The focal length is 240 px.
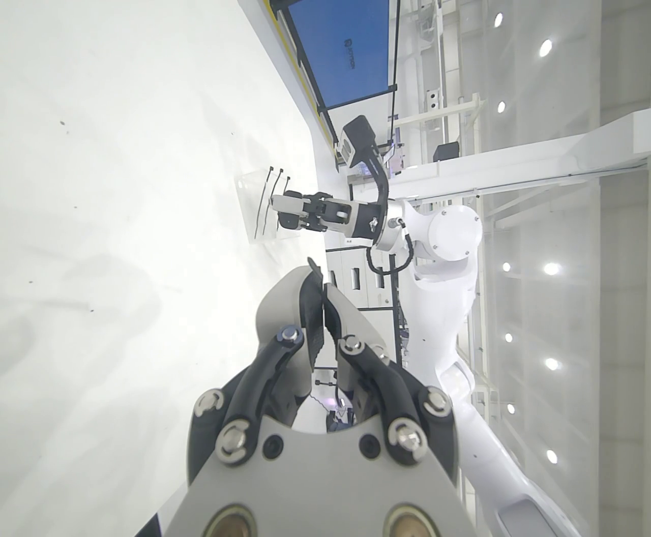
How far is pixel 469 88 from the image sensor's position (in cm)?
361.3

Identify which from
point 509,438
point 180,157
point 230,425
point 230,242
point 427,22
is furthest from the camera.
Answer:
point 509,438

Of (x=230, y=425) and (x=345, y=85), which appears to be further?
(x=345, y=85)

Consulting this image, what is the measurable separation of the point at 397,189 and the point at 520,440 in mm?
4652

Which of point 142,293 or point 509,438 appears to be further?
point 509,438

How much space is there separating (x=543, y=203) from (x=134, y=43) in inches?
171.46

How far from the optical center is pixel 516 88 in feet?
10.036

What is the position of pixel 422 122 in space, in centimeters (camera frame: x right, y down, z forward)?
(167.5, -270.6, 381.7)

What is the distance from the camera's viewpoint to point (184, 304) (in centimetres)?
21.1

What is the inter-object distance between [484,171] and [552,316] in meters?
2.171

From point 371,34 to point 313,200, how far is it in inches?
99.26

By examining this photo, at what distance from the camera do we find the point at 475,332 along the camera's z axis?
4461 millimetres

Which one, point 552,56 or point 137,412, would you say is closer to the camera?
point 137,412

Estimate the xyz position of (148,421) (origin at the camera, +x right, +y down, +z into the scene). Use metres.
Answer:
(-0.130, 0.102, 0.169)

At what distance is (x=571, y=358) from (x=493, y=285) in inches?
63.01

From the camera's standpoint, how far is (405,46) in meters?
3.454

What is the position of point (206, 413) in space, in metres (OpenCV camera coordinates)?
(-0.035, 0.039, 0.069)

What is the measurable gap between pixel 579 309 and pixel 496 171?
6.564 feet

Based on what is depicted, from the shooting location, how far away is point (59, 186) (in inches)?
5.13

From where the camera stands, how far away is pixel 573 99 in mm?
2393

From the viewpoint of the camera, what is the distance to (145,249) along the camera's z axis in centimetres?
17.9

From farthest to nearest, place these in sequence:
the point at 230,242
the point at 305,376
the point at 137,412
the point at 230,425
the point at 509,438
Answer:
the point at 509,438 > the point at 230,242 > the point at 137,412 > the point at 305,376 > the point at 230,425

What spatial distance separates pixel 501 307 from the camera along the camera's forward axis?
3.982 m
